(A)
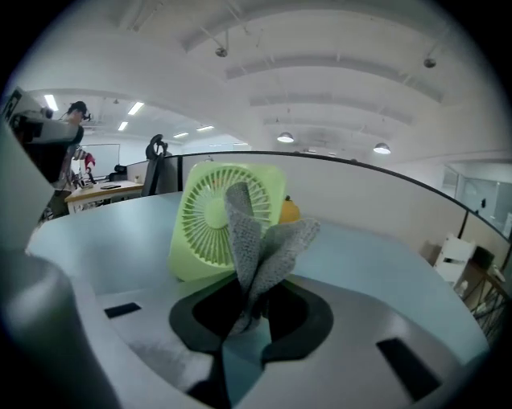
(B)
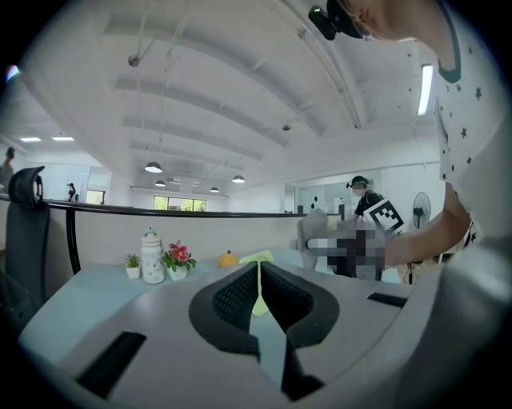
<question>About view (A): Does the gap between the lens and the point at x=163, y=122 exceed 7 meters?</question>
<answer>Nope</answer>
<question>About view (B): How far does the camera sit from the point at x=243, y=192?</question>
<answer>6.05 meters</answer>
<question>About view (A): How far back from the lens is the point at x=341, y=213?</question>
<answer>0.42 meters</answer>
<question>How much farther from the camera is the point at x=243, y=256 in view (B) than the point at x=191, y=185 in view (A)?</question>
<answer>0.56 meters</answer>
